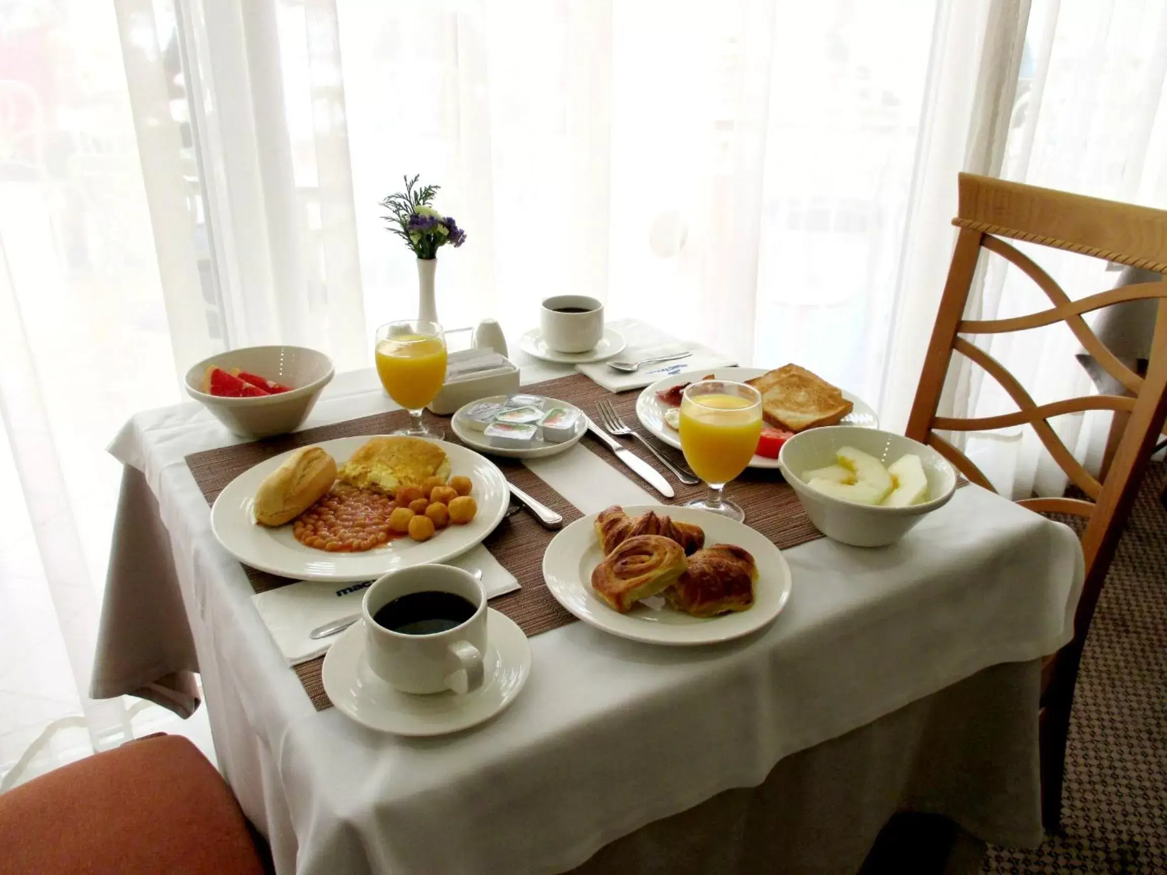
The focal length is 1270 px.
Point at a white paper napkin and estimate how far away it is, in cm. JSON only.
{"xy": [342, 603], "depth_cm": 107.4}
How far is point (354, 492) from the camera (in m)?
1.216
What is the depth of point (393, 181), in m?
1.868
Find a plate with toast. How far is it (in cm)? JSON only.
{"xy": [778, 404], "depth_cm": 140.0}
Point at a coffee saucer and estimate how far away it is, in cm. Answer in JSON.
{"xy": [435, 706], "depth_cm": 95.3}
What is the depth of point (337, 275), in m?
1.837
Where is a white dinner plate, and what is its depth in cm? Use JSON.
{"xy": [351, 563], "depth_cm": 110.7}
